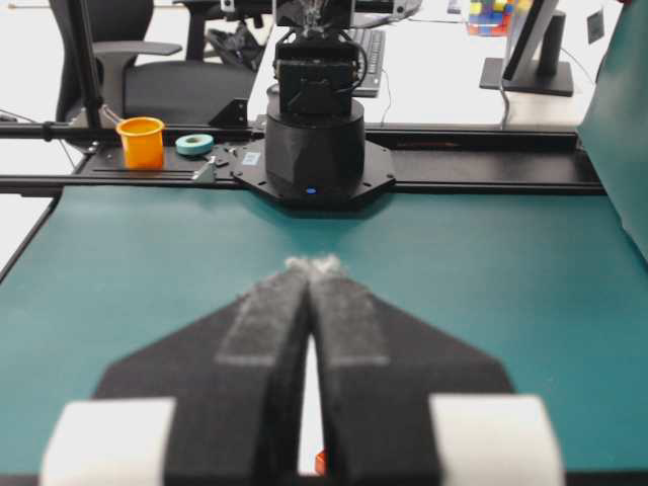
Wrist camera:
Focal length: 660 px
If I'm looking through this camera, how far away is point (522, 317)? ~60.9 centimetres
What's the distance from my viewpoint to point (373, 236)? ~73.0 centimetres
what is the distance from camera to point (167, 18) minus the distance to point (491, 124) ~149.1 centimetres
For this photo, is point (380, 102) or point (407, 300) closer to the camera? point (407, 300)
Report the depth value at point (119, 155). ~90.4 centimetres
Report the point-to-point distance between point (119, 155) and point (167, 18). ~183.7 centimetres
